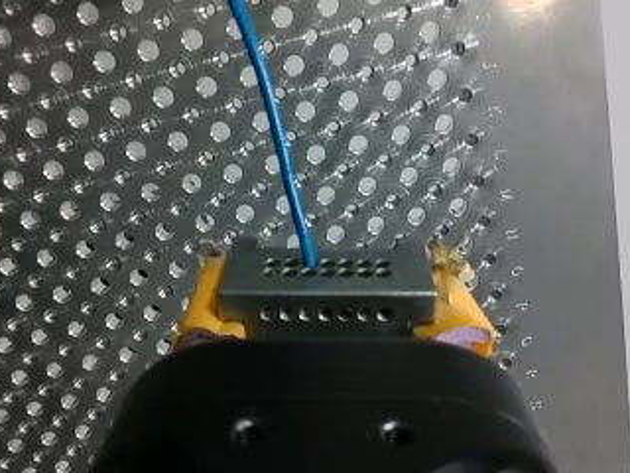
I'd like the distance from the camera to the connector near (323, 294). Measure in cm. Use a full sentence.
Looking through the camera, the connector near (323, 294) is about 11.6 cm away.
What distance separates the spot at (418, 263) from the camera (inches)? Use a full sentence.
The range from the camera to the spot at (418, 263) is 4.9 in.
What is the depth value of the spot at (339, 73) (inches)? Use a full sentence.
The distance between the lens and the spot at (339, 73) is 10.3 in.
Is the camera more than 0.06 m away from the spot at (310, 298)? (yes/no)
Yes.
